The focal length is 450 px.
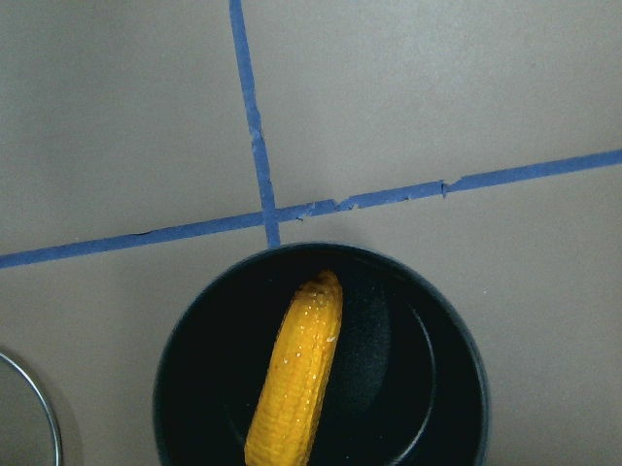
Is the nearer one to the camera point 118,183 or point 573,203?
point 573,203

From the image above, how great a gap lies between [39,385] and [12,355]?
0.031 metres

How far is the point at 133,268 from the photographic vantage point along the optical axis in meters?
0.335

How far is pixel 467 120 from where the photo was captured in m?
0.325

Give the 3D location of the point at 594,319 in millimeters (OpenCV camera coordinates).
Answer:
(196, 61, 311)

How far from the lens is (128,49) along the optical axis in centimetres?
34.7

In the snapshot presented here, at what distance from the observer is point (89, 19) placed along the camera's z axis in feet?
1.152

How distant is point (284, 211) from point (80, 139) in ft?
0.550

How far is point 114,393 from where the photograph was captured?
32.9 cm

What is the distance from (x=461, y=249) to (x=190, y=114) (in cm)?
22.4

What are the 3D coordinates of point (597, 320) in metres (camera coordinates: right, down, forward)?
(0.198, 0.062, 0.311)

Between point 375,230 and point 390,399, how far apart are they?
0.391 ft

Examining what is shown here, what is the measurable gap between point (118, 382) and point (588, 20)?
433 mm

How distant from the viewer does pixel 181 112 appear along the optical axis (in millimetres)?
341

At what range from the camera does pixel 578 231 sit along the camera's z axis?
1.035 ft

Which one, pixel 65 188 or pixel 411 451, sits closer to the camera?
pixel 411 451

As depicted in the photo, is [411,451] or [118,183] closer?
[411,451]

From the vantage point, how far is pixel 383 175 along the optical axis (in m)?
0.327

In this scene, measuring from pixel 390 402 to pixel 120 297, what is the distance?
21.1cm

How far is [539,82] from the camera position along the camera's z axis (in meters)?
0.324

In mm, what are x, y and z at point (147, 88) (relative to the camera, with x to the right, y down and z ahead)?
(-126, -109, 344)
